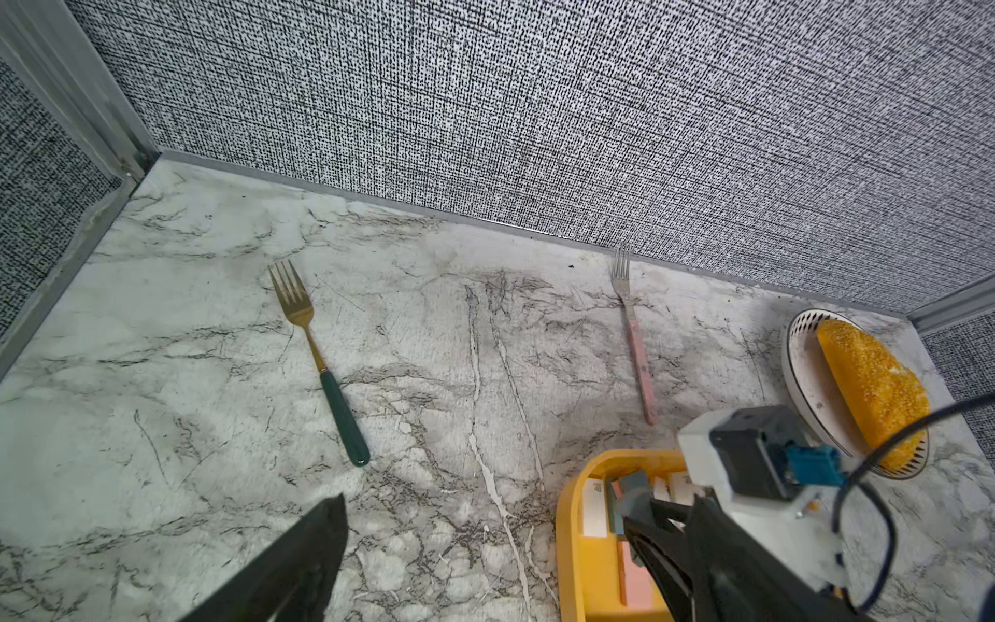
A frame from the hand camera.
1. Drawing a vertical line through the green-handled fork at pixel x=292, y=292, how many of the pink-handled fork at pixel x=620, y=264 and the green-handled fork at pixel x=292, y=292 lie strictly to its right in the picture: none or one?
one
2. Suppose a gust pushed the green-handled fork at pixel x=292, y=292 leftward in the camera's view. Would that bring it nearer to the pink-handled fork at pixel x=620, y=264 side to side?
no
